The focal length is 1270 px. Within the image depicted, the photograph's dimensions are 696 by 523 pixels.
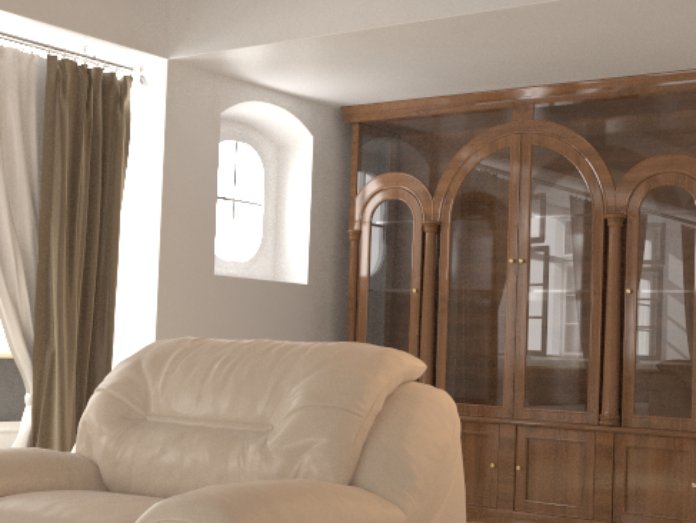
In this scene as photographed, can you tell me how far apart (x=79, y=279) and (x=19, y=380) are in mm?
967

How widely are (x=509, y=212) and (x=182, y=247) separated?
175 centimetres

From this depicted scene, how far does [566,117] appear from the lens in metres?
6.64

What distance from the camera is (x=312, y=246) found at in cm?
730

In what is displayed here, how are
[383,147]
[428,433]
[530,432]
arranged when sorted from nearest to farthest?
1. [428,433]
2. [530,432]
3. [383,147]

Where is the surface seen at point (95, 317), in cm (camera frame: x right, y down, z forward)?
(-123, 27, 610)

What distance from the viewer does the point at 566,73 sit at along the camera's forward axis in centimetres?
640

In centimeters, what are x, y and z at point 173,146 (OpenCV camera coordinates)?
(-88, -58, 638)

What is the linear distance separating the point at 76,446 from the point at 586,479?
3.38 metres

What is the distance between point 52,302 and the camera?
5.84m

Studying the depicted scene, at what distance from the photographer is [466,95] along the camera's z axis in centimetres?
694

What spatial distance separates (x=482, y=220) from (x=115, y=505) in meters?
4.13

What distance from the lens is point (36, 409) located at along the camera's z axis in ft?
19.0

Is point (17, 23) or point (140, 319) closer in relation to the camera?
point (17, 23)

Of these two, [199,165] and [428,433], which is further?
[199,165]

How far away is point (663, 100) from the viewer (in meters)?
6.34

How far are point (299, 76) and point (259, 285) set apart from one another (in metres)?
1.15

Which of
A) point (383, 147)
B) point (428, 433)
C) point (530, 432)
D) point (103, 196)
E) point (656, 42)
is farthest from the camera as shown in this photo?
point (383, 147)

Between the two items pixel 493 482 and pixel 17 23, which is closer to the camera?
pixel 17 23

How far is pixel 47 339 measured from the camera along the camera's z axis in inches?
230

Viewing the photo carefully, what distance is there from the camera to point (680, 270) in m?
6.21

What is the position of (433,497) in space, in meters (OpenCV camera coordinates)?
(0.22, 0.60, 3.21)

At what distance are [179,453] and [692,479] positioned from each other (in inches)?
135
